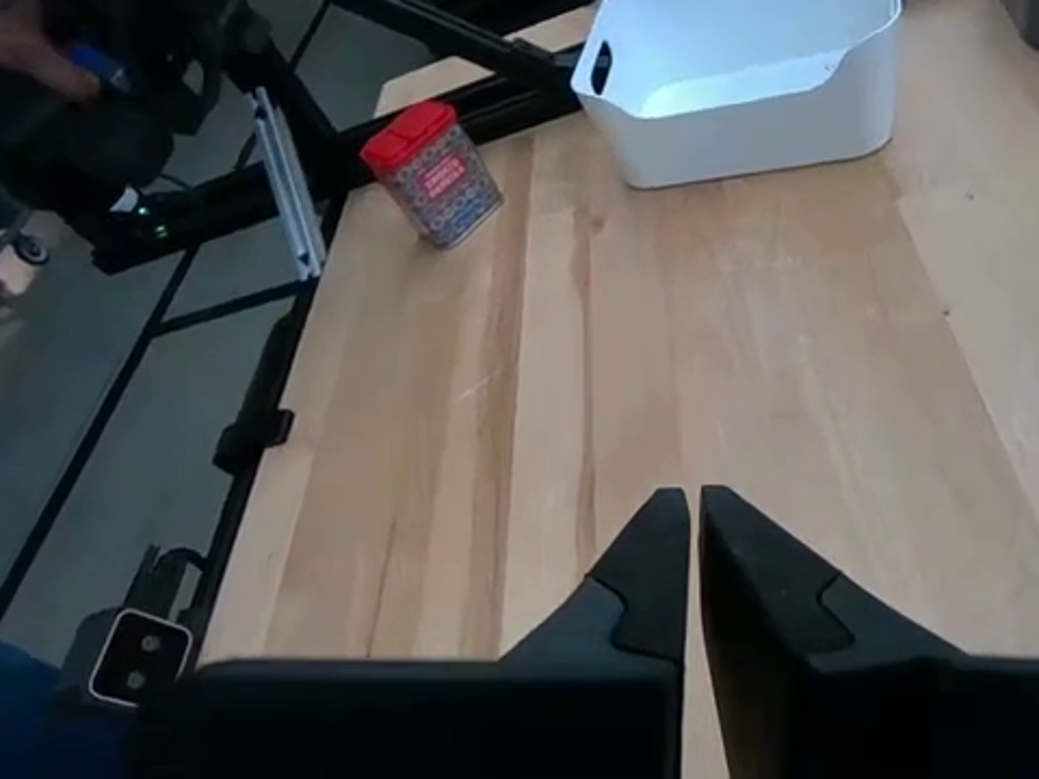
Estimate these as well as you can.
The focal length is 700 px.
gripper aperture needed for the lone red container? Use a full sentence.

The width of the lone red container is 0.089 meters.

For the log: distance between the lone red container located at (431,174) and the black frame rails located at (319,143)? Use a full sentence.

The actual distance between the lone red container and the black frame rails is close to 0.183 meters.

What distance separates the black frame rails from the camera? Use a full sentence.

Relative to the camera, the black frame rails sit at a depth of 0.603 meters.

